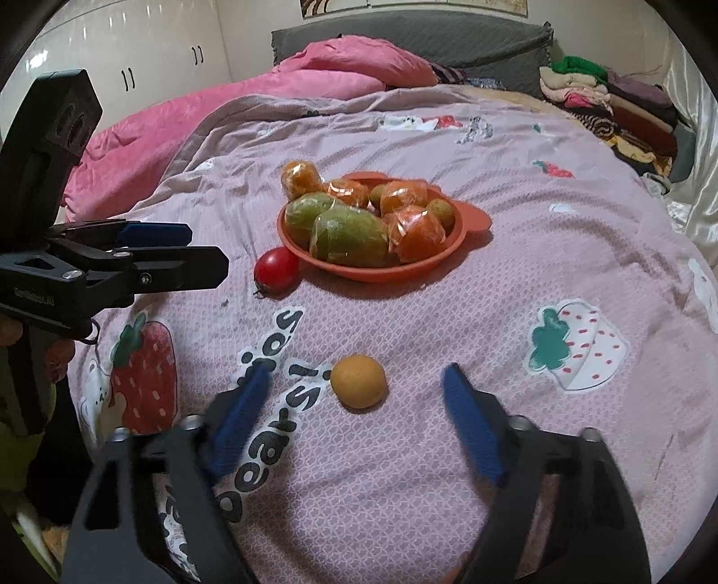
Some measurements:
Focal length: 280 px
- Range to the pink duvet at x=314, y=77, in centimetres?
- 52.9 centimeters
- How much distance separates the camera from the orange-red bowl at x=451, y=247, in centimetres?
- 16.3 centimeters
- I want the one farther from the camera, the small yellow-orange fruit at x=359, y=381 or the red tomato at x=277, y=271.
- the red tomato
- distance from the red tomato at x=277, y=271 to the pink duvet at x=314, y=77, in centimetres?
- 64.6 centimeters
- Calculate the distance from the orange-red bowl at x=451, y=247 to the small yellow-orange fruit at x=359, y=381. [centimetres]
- 9.9 centimeters
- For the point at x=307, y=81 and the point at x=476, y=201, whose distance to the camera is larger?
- the point at x=307, y=81
